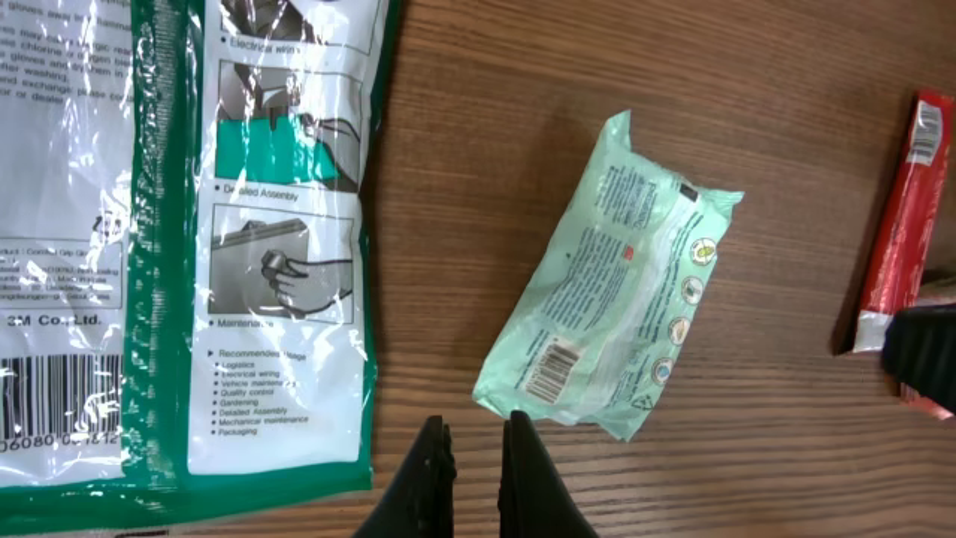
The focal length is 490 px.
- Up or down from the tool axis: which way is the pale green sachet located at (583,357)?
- Down
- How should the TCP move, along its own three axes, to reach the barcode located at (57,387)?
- 0.135 m left, 0.030 m down, 0.051 m forward
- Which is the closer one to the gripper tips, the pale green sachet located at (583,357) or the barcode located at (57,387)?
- The pale green sachet
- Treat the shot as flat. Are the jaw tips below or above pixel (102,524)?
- Above
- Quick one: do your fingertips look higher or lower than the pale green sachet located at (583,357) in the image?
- Lower
